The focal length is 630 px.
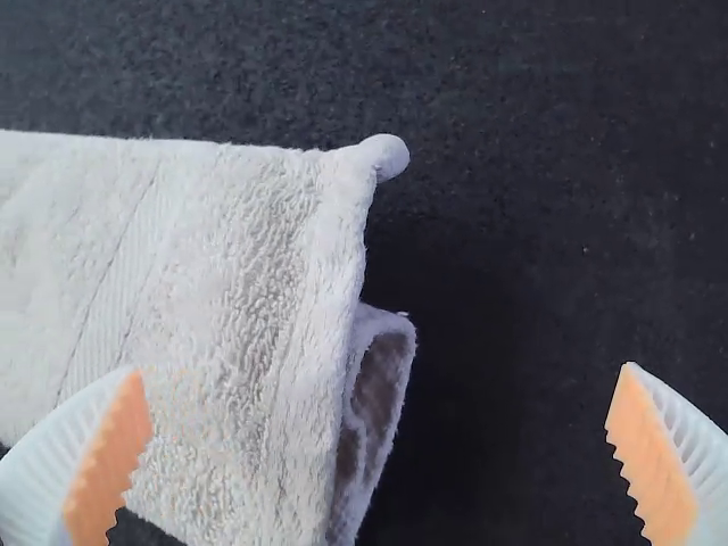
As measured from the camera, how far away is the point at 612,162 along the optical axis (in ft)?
0.500

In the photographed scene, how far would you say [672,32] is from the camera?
6.09 inches

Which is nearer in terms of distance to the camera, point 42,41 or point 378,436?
point 378,436

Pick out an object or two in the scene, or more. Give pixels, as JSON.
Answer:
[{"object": "finely striped band", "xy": [120, 274]}]

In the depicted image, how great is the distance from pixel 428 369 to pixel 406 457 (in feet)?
0.075

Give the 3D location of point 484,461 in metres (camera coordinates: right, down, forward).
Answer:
(0.027, 0.042, 0.145)

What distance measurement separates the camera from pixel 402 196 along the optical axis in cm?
16.4

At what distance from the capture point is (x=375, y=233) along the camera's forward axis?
16.4cm

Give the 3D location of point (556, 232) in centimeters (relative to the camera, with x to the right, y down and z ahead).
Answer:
(4.6, -1.4, 15.2)

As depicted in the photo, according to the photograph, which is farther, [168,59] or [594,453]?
[168,59]

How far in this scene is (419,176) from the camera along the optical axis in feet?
0.539

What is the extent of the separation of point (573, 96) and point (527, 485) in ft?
0.341

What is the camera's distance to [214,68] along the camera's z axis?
0.624ft

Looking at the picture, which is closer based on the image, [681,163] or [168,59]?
[681,163]

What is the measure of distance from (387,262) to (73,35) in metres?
0.175

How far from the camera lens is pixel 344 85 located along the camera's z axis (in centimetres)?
17.6

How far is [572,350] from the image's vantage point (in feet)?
0.477

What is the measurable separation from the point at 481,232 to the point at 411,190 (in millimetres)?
22
